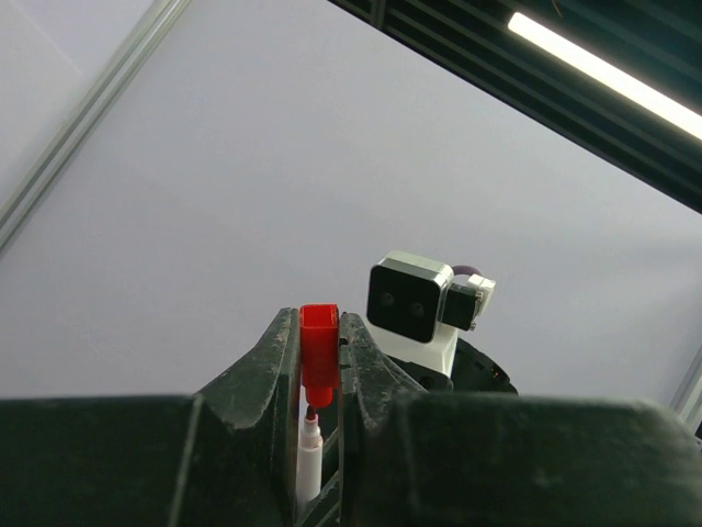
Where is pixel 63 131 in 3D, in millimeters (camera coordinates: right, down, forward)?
(-453, -208, 717)

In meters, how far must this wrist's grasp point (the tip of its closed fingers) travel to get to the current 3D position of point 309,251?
0.588

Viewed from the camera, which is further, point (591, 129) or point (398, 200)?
point (591, 129)

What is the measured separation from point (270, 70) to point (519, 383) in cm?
62.5

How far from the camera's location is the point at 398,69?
2.535 feet

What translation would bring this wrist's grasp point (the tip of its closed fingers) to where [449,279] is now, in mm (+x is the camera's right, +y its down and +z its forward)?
(63, -10, 108)

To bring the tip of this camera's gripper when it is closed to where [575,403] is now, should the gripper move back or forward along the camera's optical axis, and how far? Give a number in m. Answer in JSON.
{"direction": "back", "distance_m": 0.114}

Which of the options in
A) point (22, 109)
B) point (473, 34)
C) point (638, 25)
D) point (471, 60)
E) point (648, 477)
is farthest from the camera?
point (471, 60)

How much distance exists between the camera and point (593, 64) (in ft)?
6.966

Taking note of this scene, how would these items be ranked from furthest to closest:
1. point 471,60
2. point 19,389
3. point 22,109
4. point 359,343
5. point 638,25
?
1. point 471,60
2. point 638,25
3. point 19,389
4. point 22,109
5. point 359,343

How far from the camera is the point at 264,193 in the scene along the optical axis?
0.741 m

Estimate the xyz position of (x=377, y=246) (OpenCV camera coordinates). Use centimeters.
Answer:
(4.0, -2.6, 73.8)

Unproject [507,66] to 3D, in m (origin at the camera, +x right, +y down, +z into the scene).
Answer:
(0.831, -1.051, 2.572)

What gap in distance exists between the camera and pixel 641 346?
734 millimetres

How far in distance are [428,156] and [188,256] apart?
40.8 centimetres

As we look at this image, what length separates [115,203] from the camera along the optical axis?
2.397 feet

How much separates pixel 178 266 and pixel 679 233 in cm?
78.1

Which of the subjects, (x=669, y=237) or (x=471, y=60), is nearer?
(x=669, y=237)

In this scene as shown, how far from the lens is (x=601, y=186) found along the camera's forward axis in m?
0.763

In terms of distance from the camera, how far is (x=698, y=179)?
8.437 feet

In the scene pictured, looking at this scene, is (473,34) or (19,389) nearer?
(19,389)

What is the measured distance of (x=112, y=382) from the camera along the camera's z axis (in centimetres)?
69.6

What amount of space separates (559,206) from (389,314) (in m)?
0.588

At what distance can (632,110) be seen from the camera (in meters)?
2.430

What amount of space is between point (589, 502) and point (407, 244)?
28.12 inches

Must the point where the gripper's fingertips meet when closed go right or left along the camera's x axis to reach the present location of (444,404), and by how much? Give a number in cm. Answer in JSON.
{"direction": "right", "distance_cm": 1.8}

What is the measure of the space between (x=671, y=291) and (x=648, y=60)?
186.6 cm
